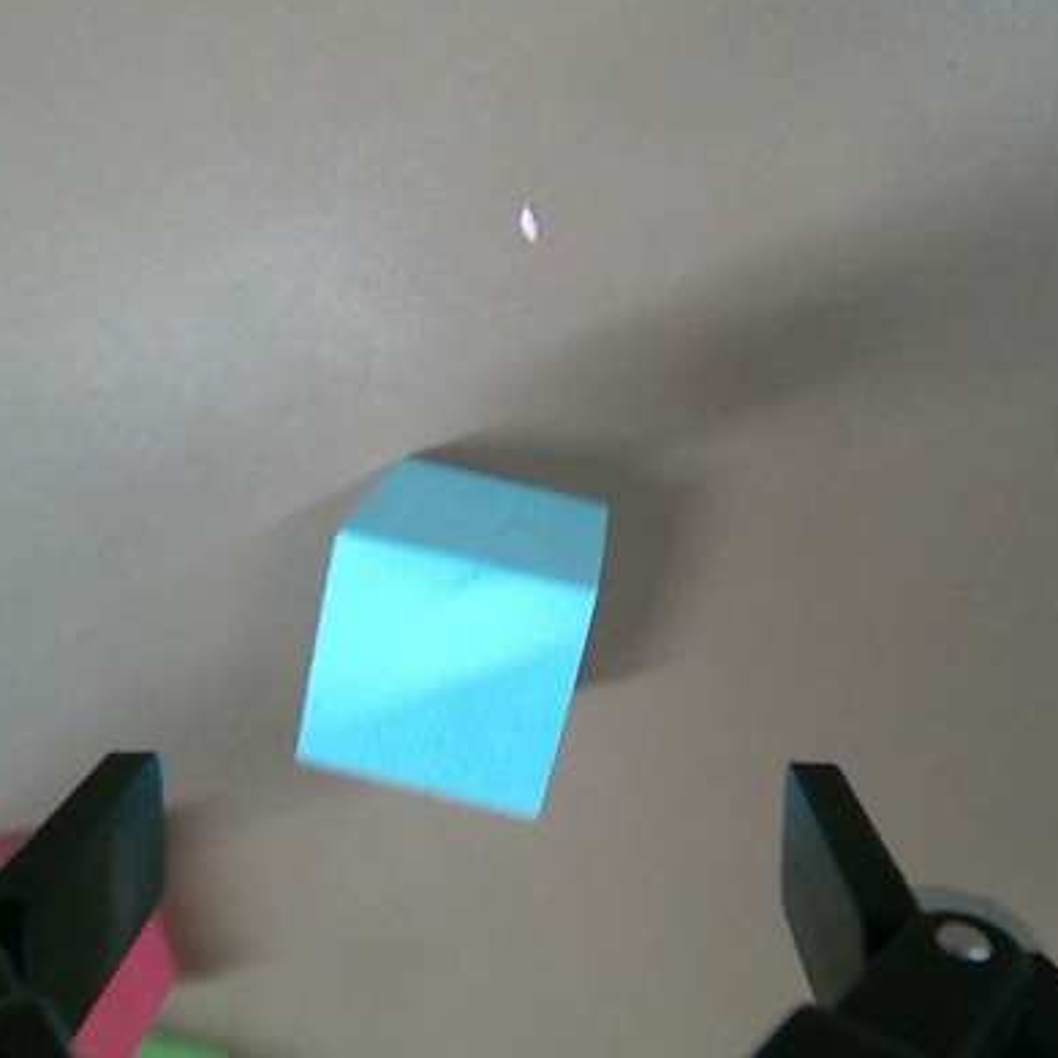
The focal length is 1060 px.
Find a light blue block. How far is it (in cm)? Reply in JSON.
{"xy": [463, 575], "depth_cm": 23.4}
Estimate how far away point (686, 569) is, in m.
0.294
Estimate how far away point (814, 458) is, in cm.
28.3
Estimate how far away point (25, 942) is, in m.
0.113
